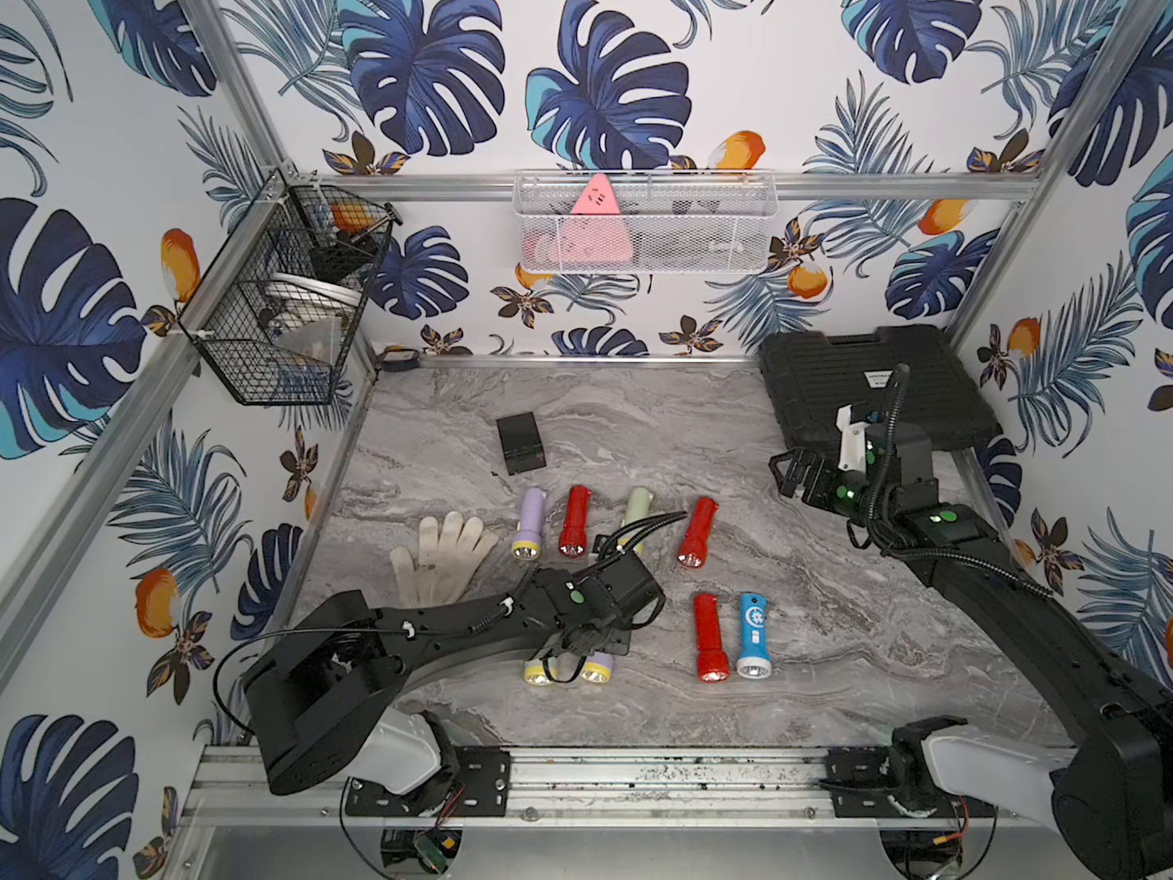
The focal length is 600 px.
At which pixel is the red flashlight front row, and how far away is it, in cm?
(715, 663), 83.6 cm
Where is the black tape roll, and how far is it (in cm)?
(397, 357), 124.1 cm
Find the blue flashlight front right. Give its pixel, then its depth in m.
(754, 662), 0.823 m
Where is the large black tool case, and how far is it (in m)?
(940, 395), 1.113 m
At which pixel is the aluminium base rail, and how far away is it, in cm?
(547, 786), 77.3 cm
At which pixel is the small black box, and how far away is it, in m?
(520, 435), 1.072 m
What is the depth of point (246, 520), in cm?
87.9
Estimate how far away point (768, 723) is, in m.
0.81
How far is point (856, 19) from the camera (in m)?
0.79
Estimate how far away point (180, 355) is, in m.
0.70
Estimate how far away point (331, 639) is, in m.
0.45
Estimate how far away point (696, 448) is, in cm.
110.7
